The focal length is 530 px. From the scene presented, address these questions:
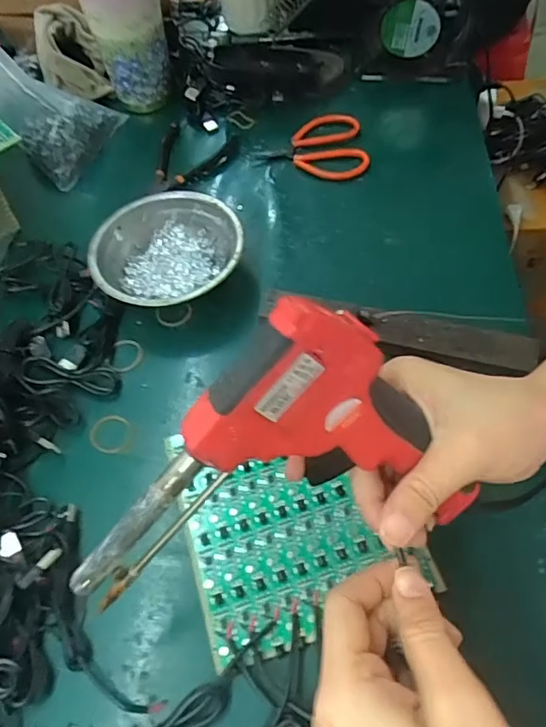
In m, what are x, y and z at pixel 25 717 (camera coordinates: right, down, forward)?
(-0.140, 0.200, 0.309)

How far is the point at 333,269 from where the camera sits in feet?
1.499

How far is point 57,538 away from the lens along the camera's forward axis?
345 millimetres

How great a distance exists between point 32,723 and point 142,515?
16.7 centimetres

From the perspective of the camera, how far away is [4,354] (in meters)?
0.411

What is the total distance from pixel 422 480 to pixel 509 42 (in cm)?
121.4

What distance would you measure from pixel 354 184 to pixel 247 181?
0.349 ft

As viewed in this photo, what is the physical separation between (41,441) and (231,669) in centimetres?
19.6

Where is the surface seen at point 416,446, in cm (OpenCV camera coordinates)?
(6.9, 4.0, 26.0)

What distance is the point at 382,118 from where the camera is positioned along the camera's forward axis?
0.584 meters

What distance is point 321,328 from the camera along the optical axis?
0.718 ft

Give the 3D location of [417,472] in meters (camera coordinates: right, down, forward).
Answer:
(0.067, 0.050, 0.252)

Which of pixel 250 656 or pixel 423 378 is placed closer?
pixel 423 378

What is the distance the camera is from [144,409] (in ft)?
1.341

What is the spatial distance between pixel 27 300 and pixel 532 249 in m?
0.792

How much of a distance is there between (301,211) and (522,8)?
2.987 feet

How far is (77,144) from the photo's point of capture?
53.6cm

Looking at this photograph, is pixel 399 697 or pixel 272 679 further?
pixel 272 679

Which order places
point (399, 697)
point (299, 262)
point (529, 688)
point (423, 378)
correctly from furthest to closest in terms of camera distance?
point (299, 262) → point (529, 688) → point (423, 378) → point (399, 697)

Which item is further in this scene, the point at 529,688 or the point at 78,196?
the point at 78,196

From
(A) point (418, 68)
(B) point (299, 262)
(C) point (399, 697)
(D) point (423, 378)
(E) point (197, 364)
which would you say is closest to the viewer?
(C) point (399, 697)

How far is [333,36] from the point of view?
1.953ft

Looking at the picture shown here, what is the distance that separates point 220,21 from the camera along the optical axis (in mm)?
663
